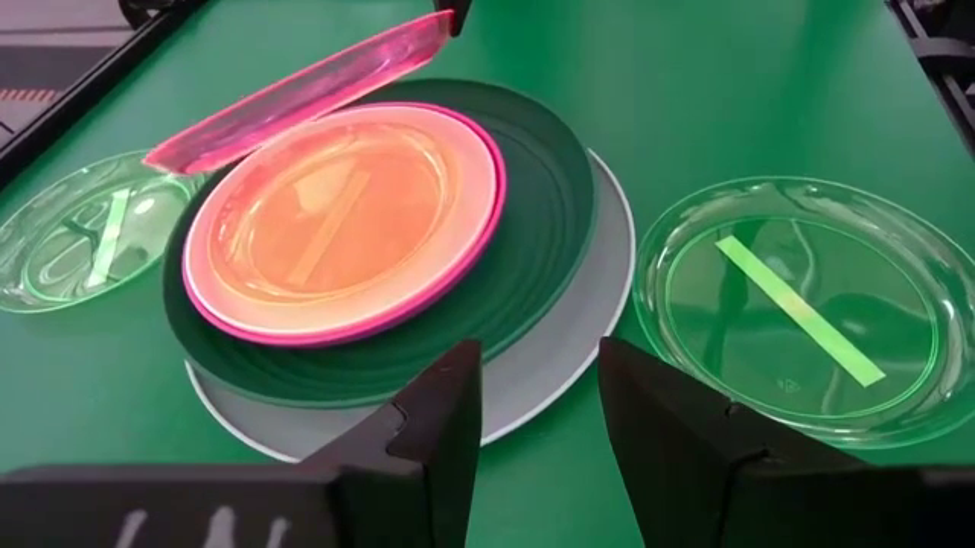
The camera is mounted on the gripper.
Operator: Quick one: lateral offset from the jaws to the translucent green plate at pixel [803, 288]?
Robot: Right: 0.149 metres
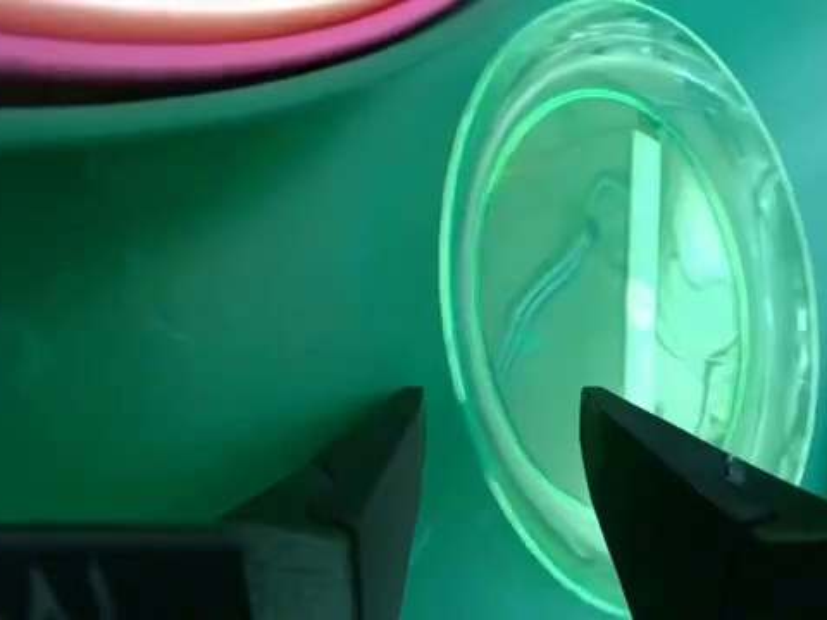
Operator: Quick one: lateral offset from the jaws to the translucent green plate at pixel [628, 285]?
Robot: Right: 0.039 metres
